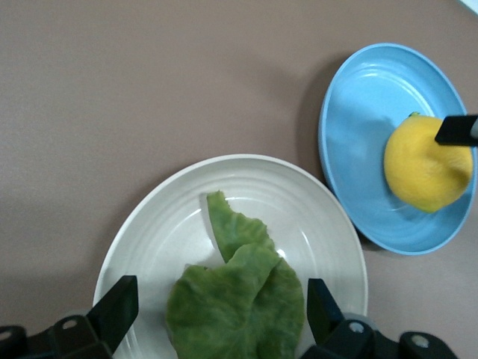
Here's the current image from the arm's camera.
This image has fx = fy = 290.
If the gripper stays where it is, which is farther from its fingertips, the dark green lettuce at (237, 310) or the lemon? The lemon
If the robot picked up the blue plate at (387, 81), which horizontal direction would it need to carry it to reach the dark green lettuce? Left
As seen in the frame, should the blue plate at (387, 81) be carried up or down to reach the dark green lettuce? Down
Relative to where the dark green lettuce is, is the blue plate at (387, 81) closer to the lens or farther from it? Farther
